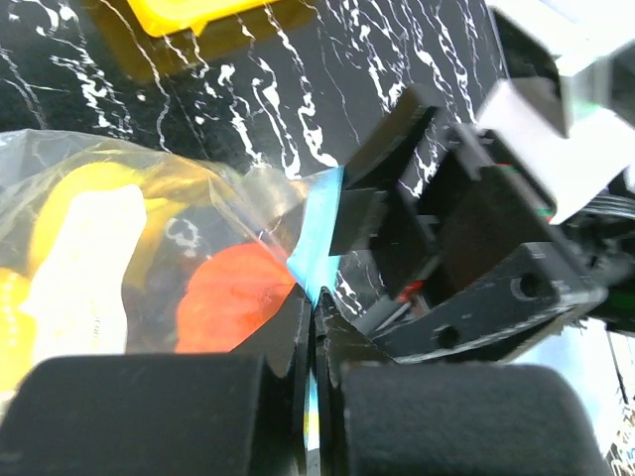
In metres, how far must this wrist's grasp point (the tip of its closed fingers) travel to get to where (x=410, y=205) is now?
0.081

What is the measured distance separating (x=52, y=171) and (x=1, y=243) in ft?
0.212

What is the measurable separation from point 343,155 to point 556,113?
306 mm

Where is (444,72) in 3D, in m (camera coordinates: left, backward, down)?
(-0.173, -0.528, -0.232)

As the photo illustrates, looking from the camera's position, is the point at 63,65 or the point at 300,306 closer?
the point at 300,306

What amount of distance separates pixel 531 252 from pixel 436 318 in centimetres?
4.0

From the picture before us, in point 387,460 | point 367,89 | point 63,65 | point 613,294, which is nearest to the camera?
point 387,460

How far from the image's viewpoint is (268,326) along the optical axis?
0.330 ft

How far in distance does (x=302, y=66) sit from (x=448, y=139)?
270 millimetres

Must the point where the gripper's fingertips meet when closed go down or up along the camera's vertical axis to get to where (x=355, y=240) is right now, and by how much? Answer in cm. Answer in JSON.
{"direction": "up", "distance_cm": 2.0}

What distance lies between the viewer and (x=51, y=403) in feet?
0.104

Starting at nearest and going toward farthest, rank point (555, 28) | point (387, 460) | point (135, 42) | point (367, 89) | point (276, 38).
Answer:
point (387, 460) < point (555, 28) < point (135, 42) < point (276, 38) < point (367, 89)

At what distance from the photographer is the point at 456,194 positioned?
0.174 metres

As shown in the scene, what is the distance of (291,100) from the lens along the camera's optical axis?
39.2 centimetres

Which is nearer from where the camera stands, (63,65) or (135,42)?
(63,65)

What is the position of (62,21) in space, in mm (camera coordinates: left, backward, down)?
(191, -284, -164)

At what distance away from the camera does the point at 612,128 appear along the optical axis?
0.409ft

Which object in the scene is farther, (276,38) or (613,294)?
(276,38)

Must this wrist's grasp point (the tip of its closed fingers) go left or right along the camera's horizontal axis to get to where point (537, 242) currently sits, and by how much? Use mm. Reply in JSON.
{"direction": "right", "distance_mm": 73}

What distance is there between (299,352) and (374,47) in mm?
457

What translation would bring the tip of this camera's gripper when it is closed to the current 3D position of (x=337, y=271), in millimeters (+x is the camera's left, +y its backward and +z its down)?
(-23, -275, 13)

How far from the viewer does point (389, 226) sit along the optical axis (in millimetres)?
216

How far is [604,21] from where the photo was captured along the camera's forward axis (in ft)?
0.343

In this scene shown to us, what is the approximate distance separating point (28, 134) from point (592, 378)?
38.36 inches

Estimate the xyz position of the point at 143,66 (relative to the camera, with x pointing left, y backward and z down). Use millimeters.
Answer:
(144, -315, -144)

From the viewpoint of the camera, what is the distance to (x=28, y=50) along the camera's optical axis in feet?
0.895

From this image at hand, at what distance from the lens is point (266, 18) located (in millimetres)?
377
